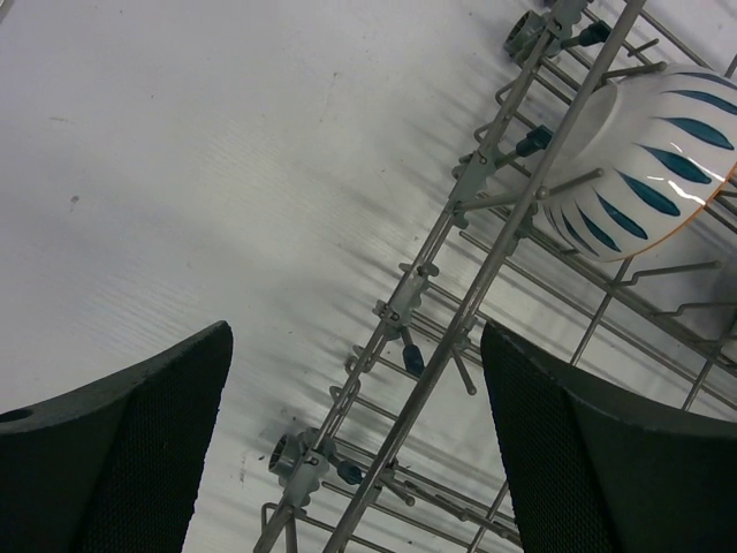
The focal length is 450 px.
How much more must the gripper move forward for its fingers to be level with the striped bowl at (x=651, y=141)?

Measured along the approach axis, the fingertips are short of the striped bowl by 4.0 inches.

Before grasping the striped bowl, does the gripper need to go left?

nope

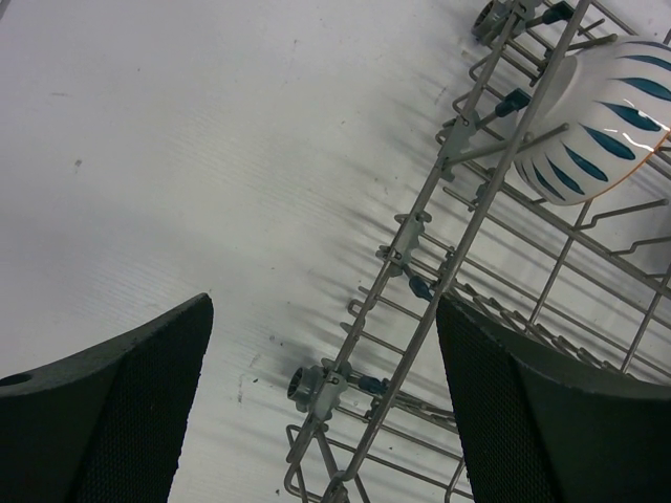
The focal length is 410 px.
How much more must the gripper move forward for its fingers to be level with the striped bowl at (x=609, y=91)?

Measured along the approach axis, the fingertips are short of the striped bowl by 5.2 inches.

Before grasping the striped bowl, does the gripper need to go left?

nope

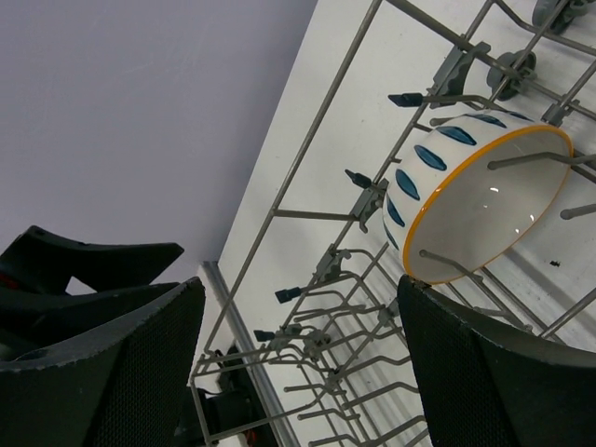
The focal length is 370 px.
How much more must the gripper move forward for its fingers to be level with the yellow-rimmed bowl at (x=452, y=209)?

Measured along the approach axis, the fingertips are short of the yellow-rimmed bowl by 2.0 inches.

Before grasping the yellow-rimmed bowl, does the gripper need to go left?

nope

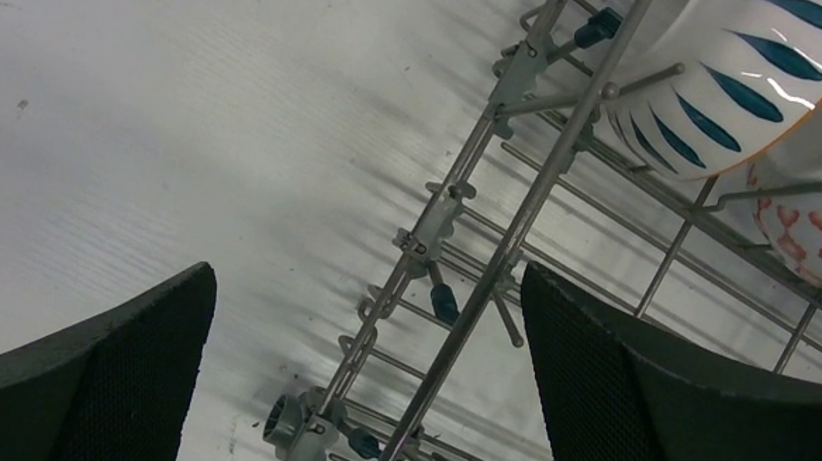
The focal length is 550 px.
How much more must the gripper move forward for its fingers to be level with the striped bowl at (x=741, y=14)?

Measured along the approach axis, the fingertips are short of the striped bowl at (x=741, y=14) by 4.1 inches.

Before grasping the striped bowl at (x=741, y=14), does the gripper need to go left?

nope

